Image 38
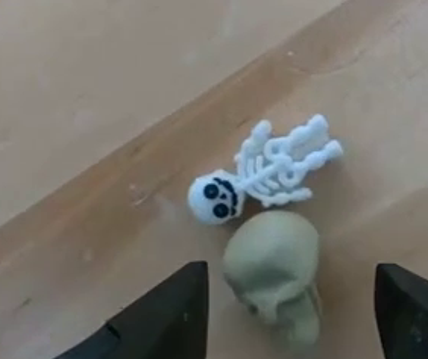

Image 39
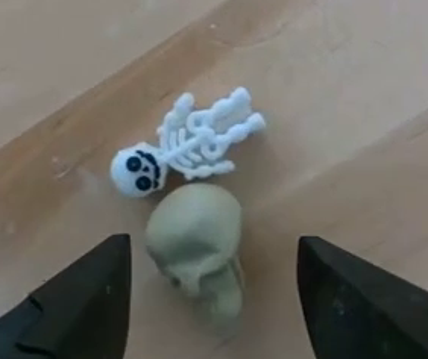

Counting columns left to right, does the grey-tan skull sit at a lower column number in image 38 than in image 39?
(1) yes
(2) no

2

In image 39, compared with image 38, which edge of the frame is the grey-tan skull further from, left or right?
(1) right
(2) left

1

